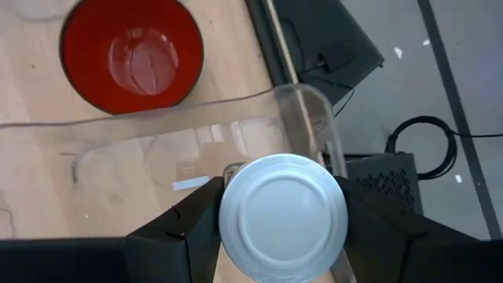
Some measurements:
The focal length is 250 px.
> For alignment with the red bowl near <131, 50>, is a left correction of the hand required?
yes
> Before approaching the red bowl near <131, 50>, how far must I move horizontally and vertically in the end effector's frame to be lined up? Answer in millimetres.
left by 126 mm, up by 53 mm
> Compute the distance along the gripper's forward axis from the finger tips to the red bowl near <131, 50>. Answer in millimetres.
158 mm
